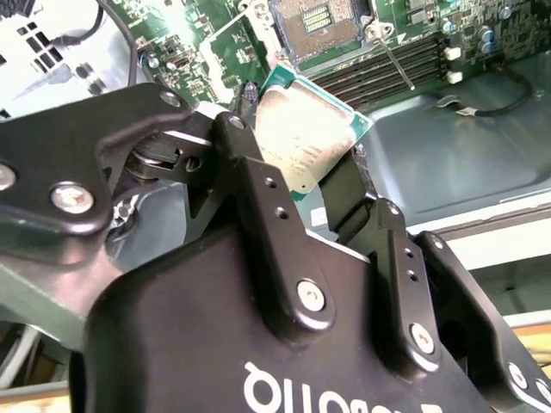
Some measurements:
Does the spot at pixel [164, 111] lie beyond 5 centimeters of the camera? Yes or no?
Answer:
yes
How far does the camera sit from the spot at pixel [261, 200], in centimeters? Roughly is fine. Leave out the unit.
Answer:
8
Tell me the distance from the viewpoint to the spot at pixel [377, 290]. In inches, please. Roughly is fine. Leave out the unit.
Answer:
4
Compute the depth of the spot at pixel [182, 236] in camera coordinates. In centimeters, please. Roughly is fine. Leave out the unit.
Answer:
29
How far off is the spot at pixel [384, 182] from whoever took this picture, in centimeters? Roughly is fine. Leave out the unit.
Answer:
24
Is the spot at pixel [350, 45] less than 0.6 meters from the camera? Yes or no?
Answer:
yes
